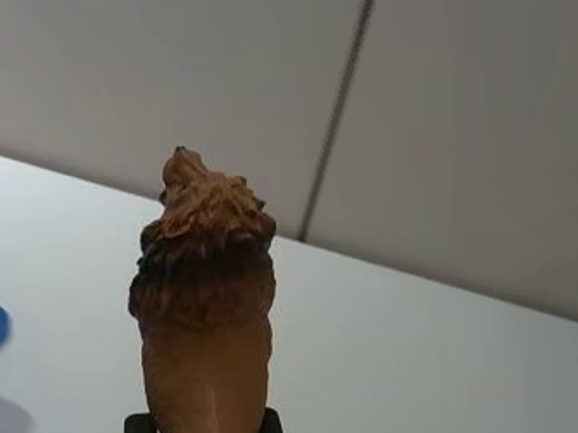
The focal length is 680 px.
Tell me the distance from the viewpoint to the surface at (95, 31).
About 49.2 centimeters from the camera.
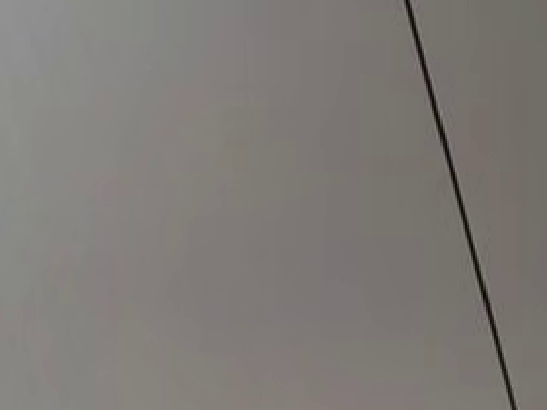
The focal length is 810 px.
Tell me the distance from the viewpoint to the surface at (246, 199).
About 49.3 centimeters from the camera.
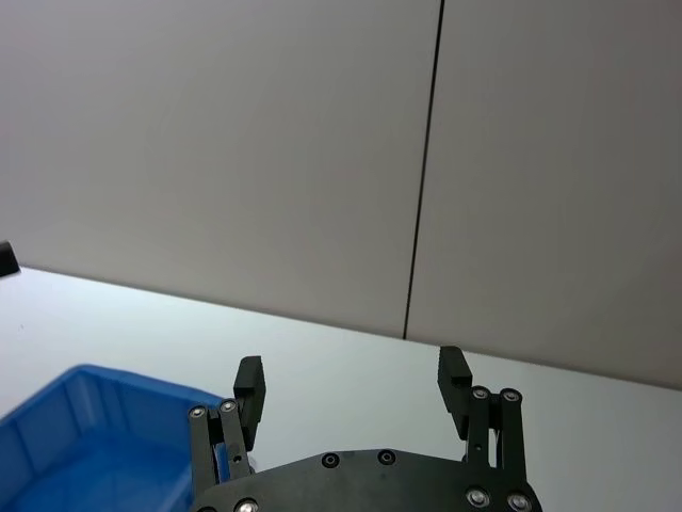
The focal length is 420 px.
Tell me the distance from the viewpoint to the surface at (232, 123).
About 53.3 centimeters from the camera.
